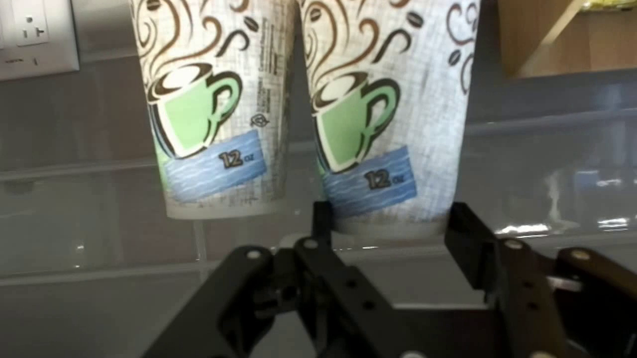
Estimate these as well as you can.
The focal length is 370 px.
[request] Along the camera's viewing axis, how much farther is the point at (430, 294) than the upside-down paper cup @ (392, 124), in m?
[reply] 0.19
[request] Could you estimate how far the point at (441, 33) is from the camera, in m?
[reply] 0.13
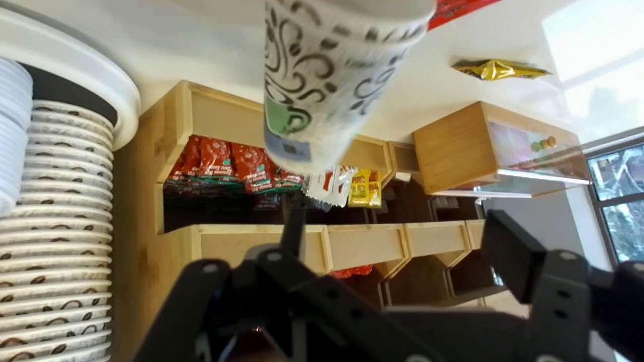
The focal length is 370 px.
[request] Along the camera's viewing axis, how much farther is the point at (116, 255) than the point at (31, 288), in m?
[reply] 0.13
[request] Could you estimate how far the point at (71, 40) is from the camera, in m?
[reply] 0.24
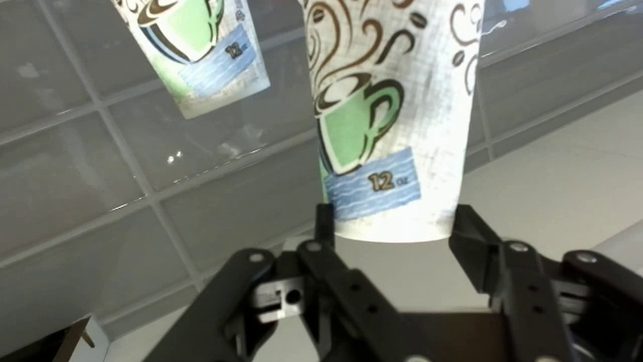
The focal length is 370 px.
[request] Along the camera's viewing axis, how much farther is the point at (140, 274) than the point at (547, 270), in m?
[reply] 0.28
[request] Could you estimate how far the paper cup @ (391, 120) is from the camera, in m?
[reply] 0.13
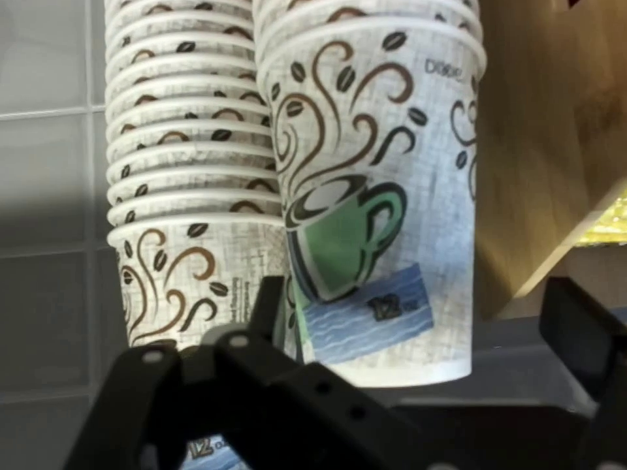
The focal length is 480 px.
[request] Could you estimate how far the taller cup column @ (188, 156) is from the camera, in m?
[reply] 0.18
